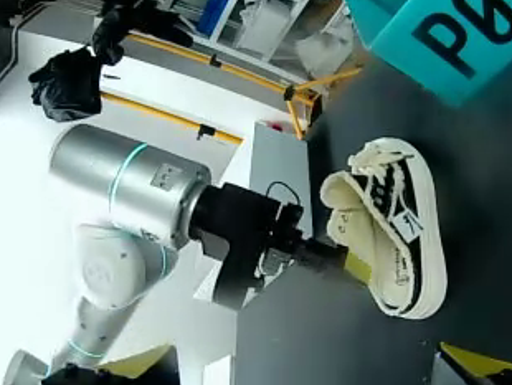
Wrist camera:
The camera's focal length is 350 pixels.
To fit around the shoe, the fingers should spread 13 centimeters.
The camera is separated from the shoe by 37 centimeters.
